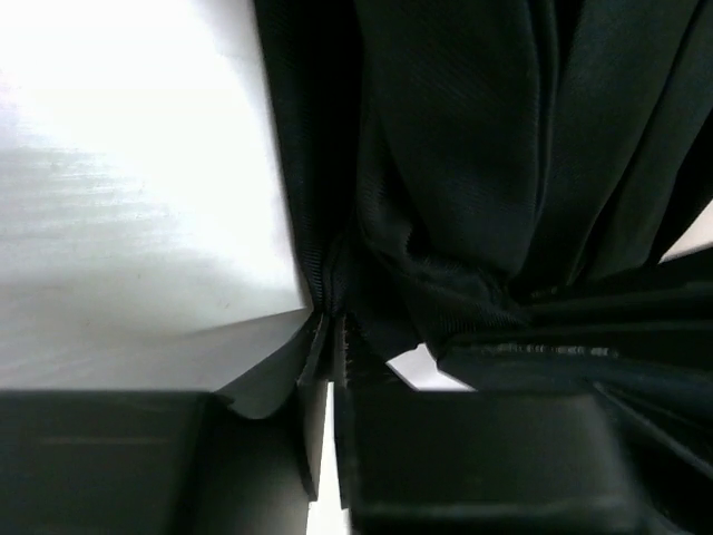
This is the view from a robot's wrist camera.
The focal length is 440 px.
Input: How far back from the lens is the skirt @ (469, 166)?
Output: Roughly 114 millimeters from the viewpoint.
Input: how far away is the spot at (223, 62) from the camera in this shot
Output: I'd say 90 millimeters.
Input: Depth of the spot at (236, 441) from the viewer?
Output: Somewhere near 43 millimeters.
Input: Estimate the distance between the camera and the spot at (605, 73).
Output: Estimated at 125 millimeters.
